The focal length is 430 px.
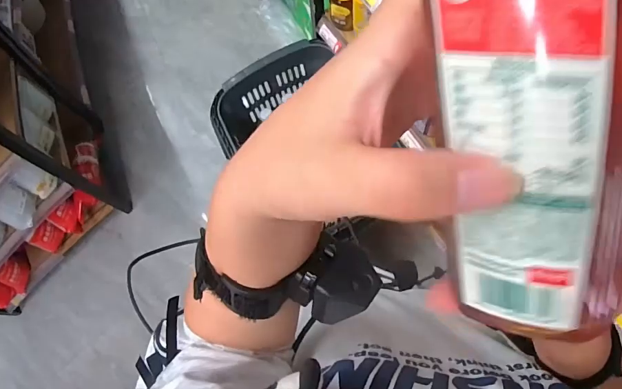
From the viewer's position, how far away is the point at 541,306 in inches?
4.09

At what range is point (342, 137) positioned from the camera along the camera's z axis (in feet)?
0.39

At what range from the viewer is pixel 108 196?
1.48 m

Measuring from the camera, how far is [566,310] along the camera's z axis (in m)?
0.10

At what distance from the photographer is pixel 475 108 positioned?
0.09m

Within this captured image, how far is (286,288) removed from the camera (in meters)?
0.23

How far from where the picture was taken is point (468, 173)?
92mm

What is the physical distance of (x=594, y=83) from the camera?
0.07 metres

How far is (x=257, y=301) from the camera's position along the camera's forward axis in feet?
0.74
